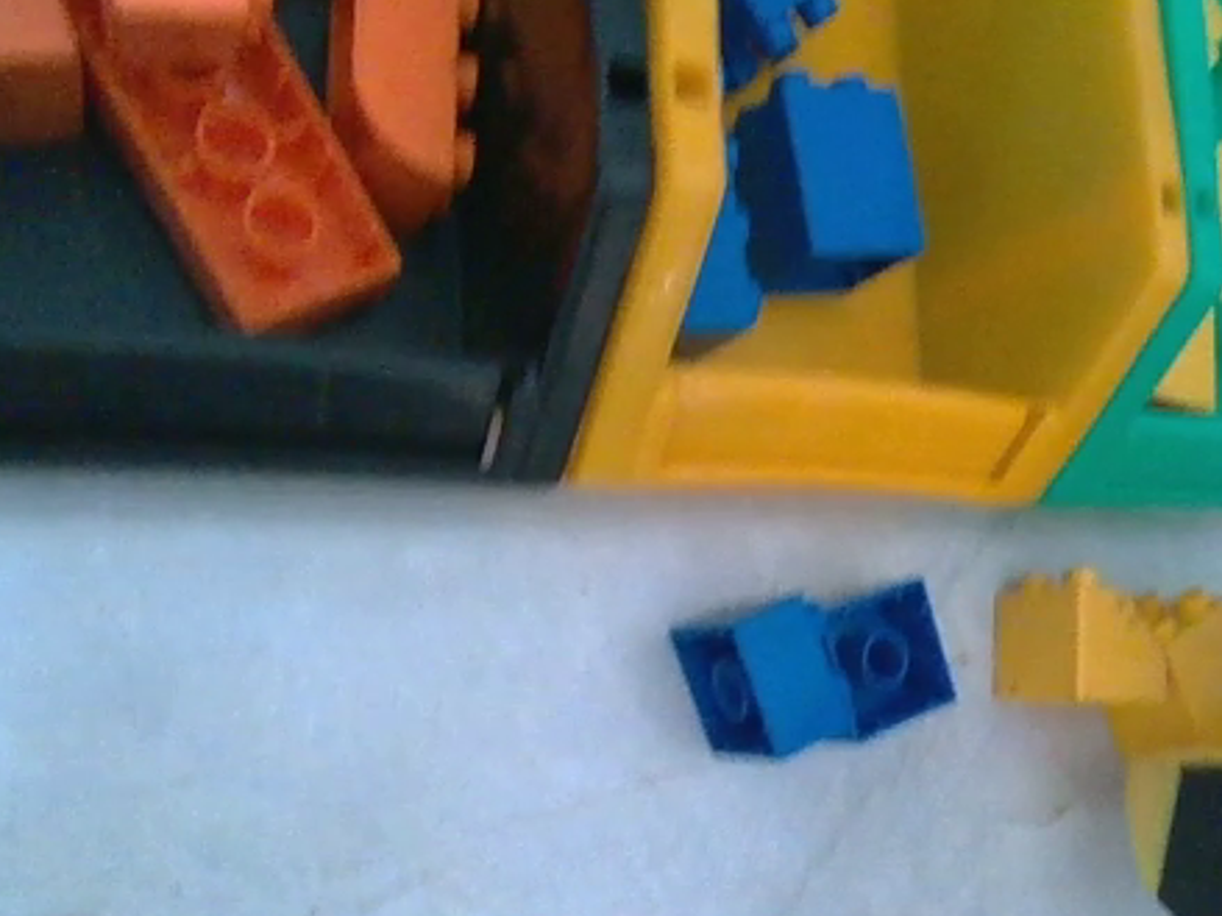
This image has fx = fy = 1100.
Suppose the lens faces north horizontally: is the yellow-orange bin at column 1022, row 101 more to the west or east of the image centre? East
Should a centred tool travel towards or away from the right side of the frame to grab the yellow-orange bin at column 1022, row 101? Towards
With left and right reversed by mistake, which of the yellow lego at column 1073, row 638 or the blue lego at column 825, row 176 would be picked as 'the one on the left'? The yellow lego
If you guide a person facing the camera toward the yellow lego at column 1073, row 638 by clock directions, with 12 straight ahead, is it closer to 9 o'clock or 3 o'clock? 9 o'clock
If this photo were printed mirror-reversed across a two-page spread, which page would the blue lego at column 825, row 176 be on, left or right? Left
